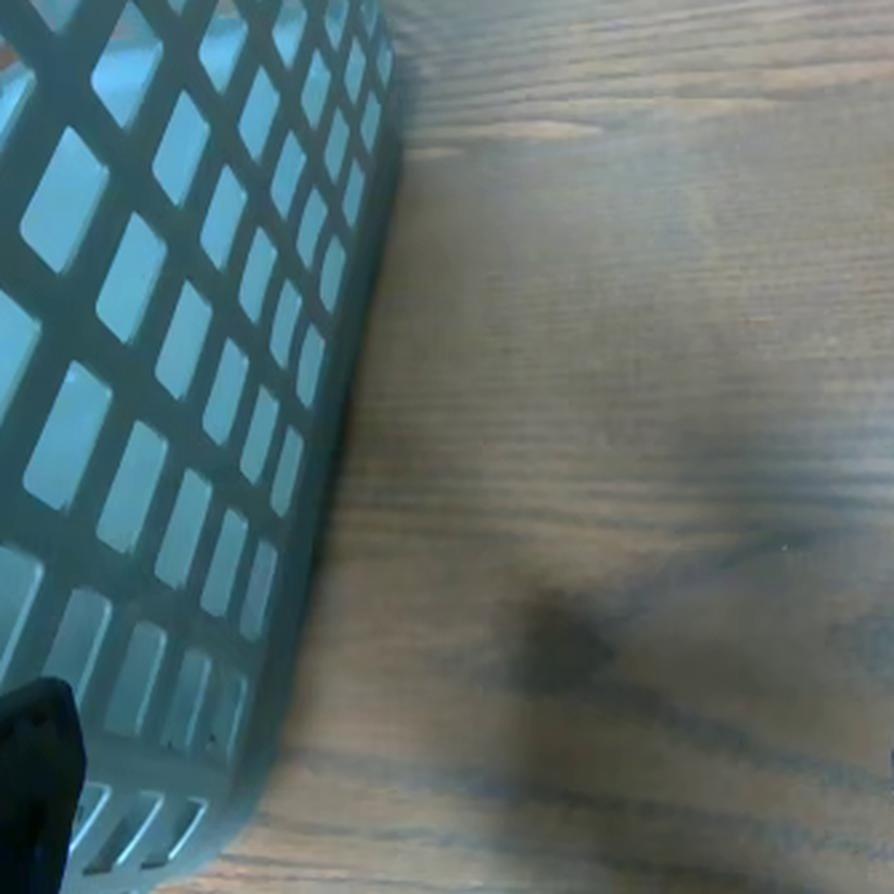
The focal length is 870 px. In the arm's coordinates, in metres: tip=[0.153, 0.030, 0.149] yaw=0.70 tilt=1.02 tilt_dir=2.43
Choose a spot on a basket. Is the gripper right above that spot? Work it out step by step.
Basket: pixel (12, 164)
Spot straight below the gripper: (629, 847)
Error right in the image ≈ -0.072 m
Error up in the image ≈ 0.083 m
Image right, in the arm's axes = (cos(yaw), sin(yaw)) = (cos(0.70), sin(0.70)) = (0.765, 0.644)
Image up, in the arm's axes = (-sin(yaw), cos(yaw)) = (-0.644, 0.765)
Move = error right × image right + error up × image up = -0.072 × (0.765, 0.644) + 0.083 × (-0.644, 0.765) = (-0.109, 0.017) m
Target = tip + move = (0.153, 0.030) + (-0.109, 0.017) = (0.044, 0.047) m
Length of the move = √((-0.109)² + 0.017²) = 0.110 m
Lined up (within 0.02 m)? 0.110 ≥ 0.02, so no
